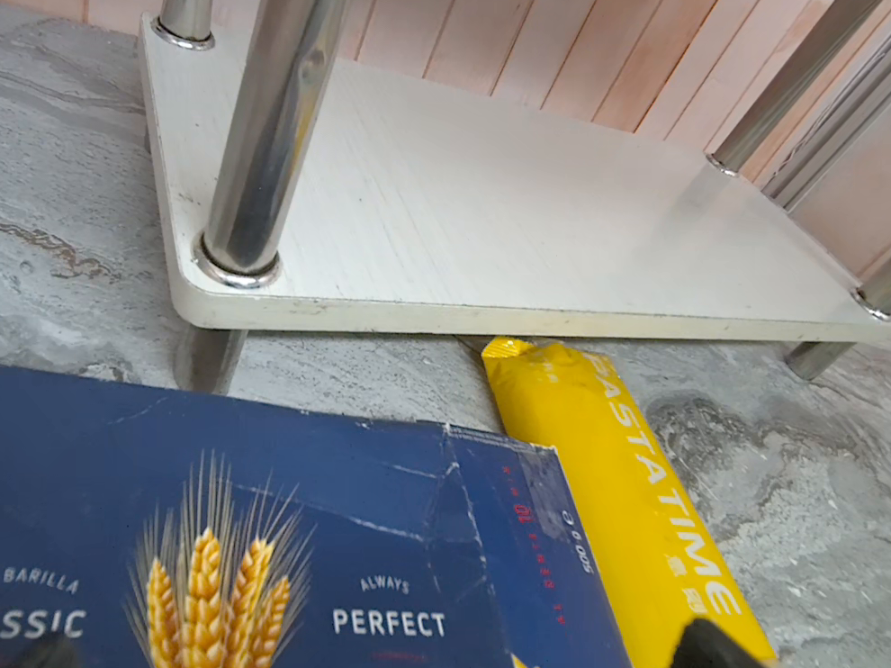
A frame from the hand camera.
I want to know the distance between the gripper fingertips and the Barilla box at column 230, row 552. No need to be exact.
Distance is 2 inches.
